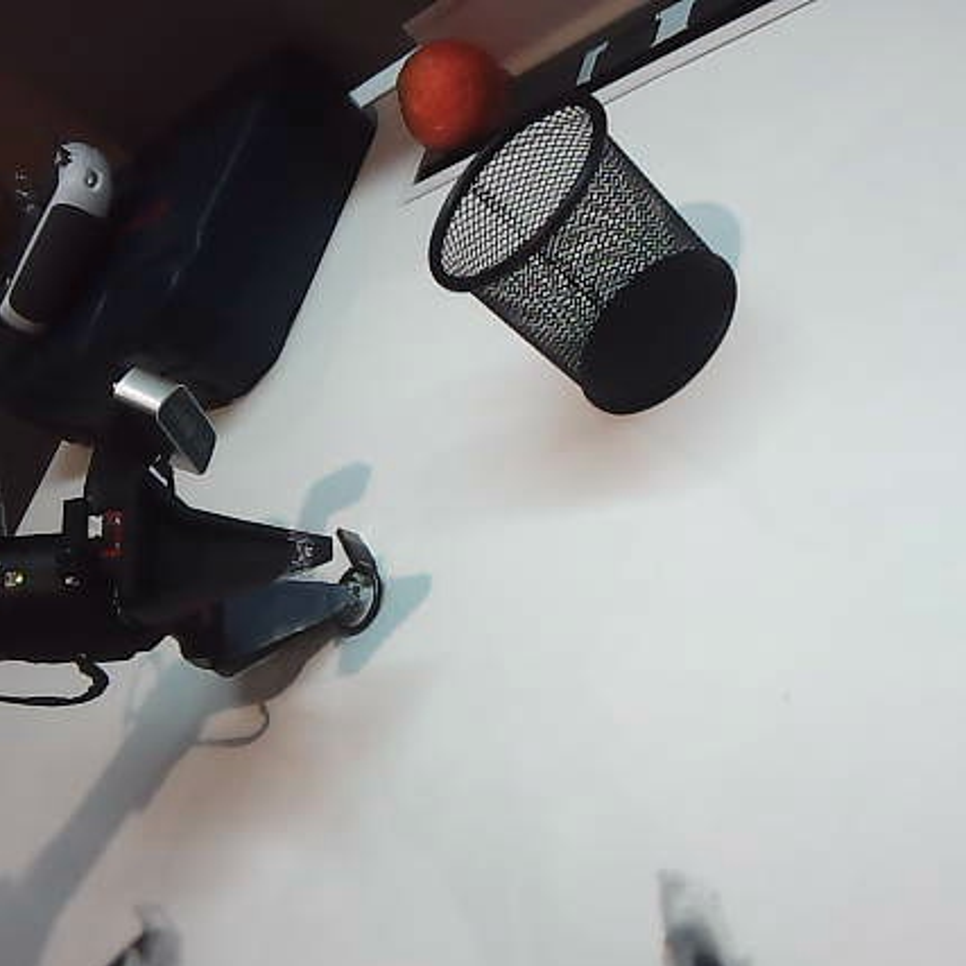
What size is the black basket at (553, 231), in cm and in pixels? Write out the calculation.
Real size: about 12.9 cm
Opposite edges: (485, 150), (677, 391)
Size in the image = sqrt((677 - 485)^2 + (391 - 150)^2) = 308 px
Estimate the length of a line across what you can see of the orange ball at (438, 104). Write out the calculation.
Real size: about 7.2 cm
Opposite edges: (411, 132), (489, 54)
Size in the image = sqrt((489 - 411)^2 + (132 - 54)^2) = 110 px
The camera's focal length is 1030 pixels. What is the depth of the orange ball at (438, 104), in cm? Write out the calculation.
Distance from the camera = focal length * real size / size in the image = 1030 * 7.2 / 110 = 67.4 cm
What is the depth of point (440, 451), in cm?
54.1
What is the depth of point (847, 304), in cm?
38.9
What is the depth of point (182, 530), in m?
0.43
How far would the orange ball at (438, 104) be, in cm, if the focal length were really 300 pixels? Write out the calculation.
Distance from the camera = focal length * real size / size in the image = 300 * 7.2 / 110 = 19.6 cm
